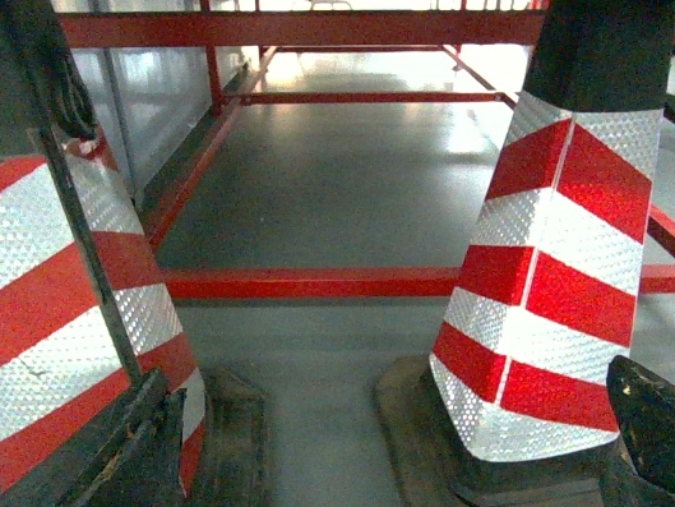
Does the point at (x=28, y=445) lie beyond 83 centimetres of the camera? No
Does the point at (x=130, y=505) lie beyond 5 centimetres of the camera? Yes
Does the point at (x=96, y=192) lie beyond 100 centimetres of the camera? No
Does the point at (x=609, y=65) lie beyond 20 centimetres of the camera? Yes
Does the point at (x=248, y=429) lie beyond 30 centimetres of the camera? Yes
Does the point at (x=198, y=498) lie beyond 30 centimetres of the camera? Yes
